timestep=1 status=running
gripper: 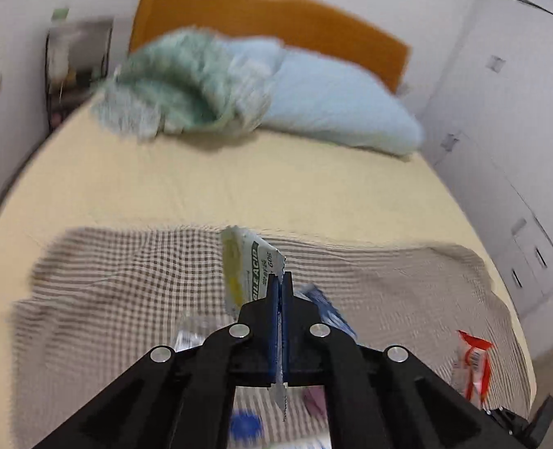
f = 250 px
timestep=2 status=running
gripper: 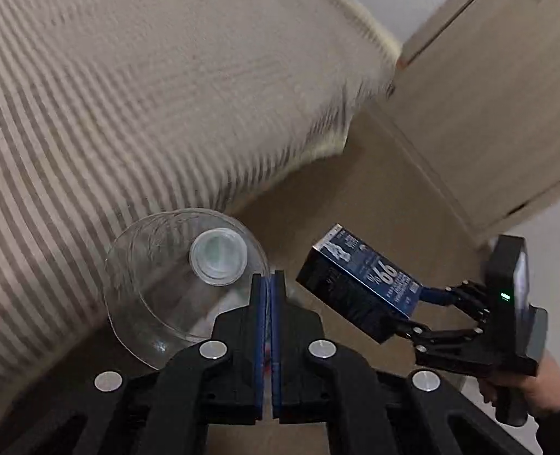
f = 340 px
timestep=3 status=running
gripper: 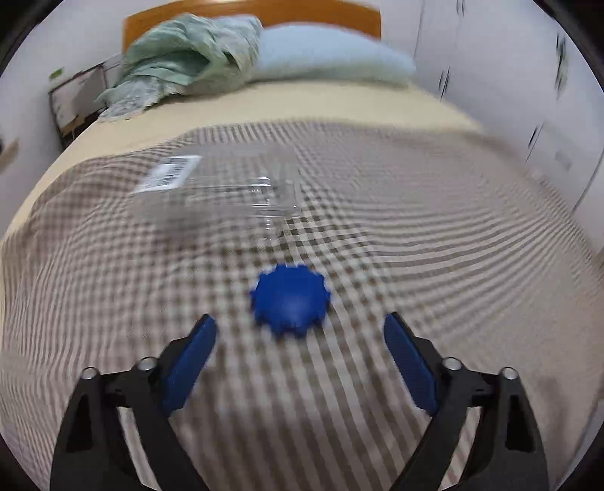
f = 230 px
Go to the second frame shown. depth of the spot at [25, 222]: 0.194 m
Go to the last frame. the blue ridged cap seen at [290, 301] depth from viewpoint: 0.144 m
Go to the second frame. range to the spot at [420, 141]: 1.424 m
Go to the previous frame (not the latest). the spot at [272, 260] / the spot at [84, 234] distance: 0.632 m
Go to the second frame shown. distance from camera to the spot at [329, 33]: 0.583 m
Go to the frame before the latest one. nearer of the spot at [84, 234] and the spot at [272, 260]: The spot at [84, 234]
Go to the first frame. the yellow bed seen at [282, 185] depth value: 0.720 m
